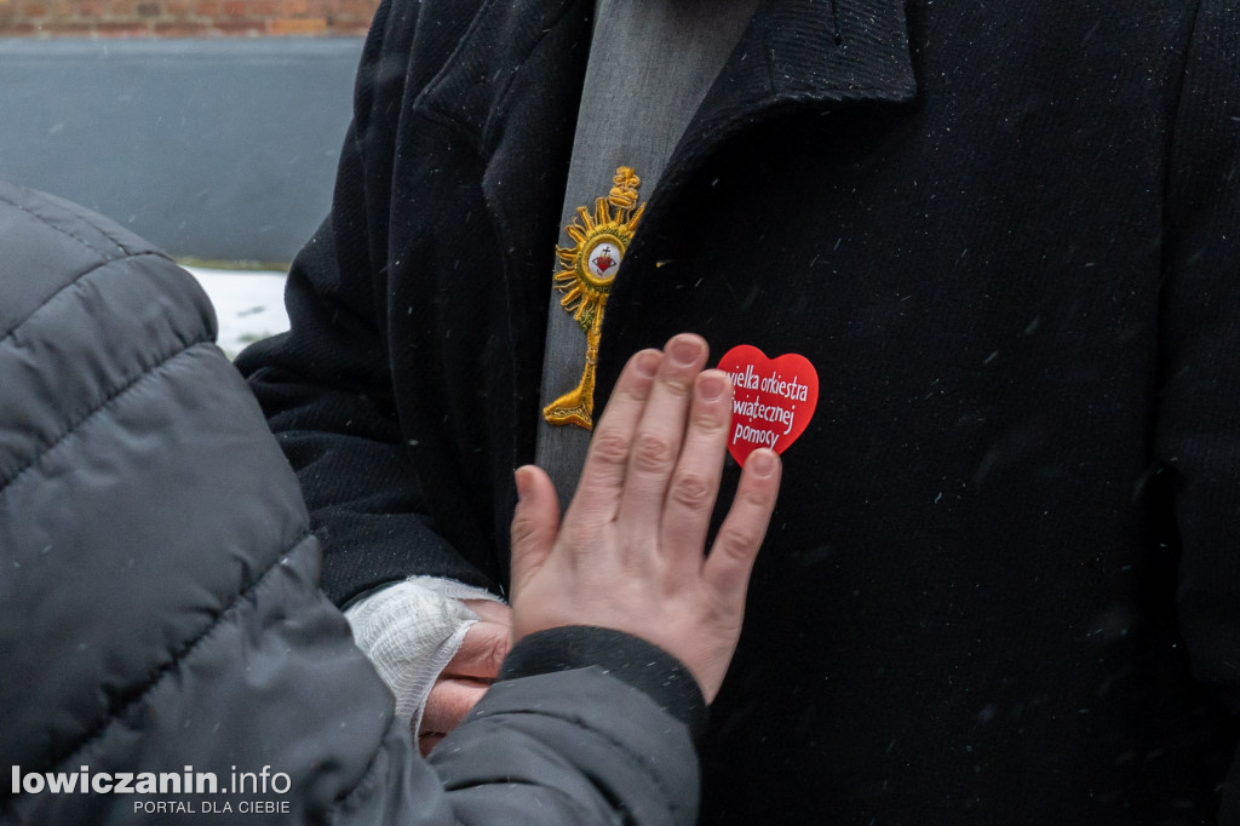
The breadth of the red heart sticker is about 0.053 m.
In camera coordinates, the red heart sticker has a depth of 0.903 m.
